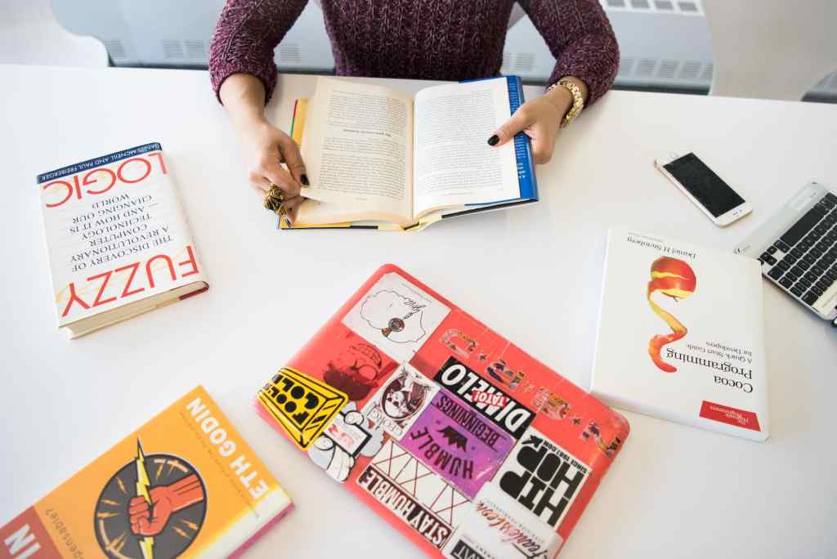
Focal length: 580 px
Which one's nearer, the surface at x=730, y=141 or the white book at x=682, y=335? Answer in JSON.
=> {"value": "white book at x=682, y=335"}
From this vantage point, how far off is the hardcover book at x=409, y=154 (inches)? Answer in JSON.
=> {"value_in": 29.4}
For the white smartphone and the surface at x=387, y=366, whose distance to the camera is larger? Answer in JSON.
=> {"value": "white smartphone"}
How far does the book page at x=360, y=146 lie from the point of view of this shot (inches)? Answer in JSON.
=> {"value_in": 28.9}
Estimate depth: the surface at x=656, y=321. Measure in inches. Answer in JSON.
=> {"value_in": 24.7}
